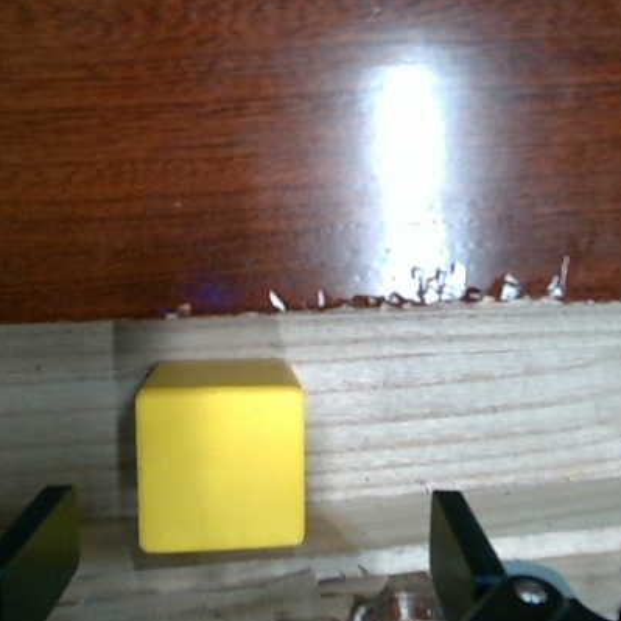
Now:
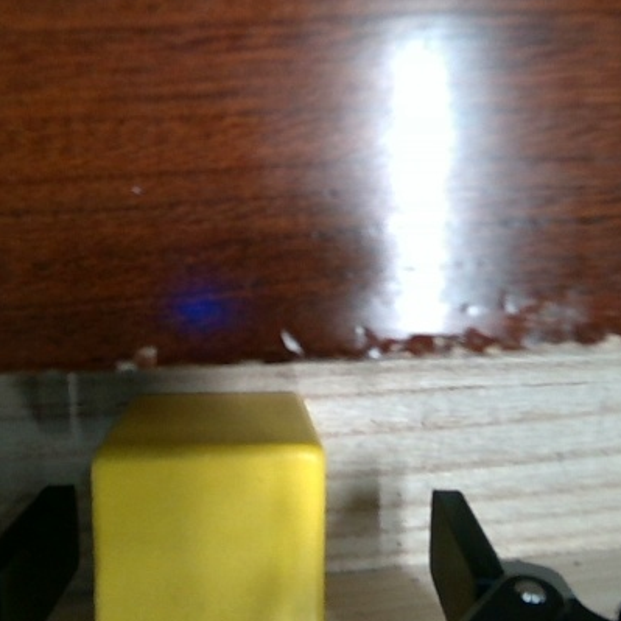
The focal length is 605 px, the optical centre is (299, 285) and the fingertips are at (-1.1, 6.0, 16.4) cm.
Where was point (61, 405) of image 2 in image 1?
[102, 370]
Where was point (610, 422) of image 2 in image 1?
[534, 382]
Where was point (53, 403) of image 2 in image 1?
[95, 368]
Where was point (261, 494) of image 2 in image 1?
[257, 422]
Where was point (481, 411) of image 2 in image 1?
[430, 373]
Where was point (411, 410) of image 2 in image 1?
[375, 372]
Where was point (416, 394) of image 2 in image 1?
[379, 360]
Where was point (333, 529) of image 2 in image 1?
[315, 467]
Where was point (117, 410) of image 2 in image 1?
[144, 373]
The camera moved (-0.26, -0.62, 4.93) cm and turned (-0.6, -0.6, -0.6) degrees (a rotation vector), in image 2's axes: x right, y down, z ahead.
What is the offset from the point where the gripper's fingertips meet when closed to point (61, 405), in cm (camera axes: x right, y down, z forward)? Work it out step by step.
Match in image 1: (102, 370)
Lens distortion: small
Without the rotation = (102, 370) rotated by (0.6, 0.6, 0.6) degrees = (108, 361)
Shift in x = 108 − 61 = 47 px
Pixels from centre = 108 − 299 = -191 px
Depth = (focal length × move right − pixels from centre × move ahead) ÷ shift = (605 × (-0.26) − (-191) × 4.93) ÷ 47 = (-157.3 − (-941.63)) ÷ 47 = 784.33 ÷ 47 = 16.7 cm
Right of the camera = (x − centre x) × depth ÷ focal length = (61 − 299) × 16.7 ÷ 605 = -6.6 cm
Down from the camera = (y − centre y) × depth ÷ focal length = (405 − 285) × 16.7 ÷ 605 = 3.3 cm
Offset = (right, down, depth) − fingertips = (-6.6, 3.3, 16.7) − (-1.1, 6.0, 16.4) = (-5.5, -2.7, 0.3) cm
Between the fingers? no
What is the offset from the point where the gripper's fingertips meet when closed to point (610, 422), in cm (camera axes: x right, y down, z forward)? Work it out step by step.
Match in image 1: (534, 382)
Lens distortion: small
Without the rotation = (534, 382) rotated by (0.6, 0.6, 0.6) degrees = (540, 378)
Shift in x = 540 − 610 = -70 px
Pixels from centre = 540 − 299 = 241 px
Depth = (focal length × move right − pixels from centre × move ahead) ÷ shift = (605 × (-0.26) − 241 × 4.93) ÷ (-70) = (-157.3 − 1188.13) ÷ (-70) = -1345.43 ÷ (-70) = 19.2 cm
Right of the camera = (x − centre x) × depth ÷ focal length = (610 − 299) × 19.2 ÷ 605 = 9.9 cm
Down from the camera = (y − centre y) × depth ÷ focal length = (422 − 285) × 19.2 ÷ 605 = 4.3 cm
Offset = (right, down, depth) − fingertips = (9.9, 4.3, 19.2) − (-1.1, 6.0, 16.4) = (11.0, -1.7, 2.8) cm
Between the fingers? no
